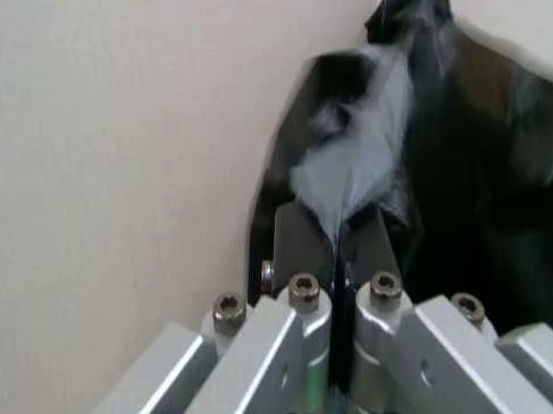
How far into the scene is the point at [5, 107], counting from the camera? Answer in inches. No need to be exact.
Close to 11 inches.
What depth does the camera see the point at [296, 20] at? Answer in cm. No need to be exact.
The depth is 31 centimeters.
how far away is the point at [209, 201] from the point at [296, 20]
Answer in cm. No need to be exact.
Around 14 centimeters, point to point.
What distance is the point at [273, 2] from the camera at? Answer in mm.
306 millimeters, roughly.
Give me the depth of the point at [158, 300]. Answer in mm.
The point at [158, 300] sits about 348 millimeters away.
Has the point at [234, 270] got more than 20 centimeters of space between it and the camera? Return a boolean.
true
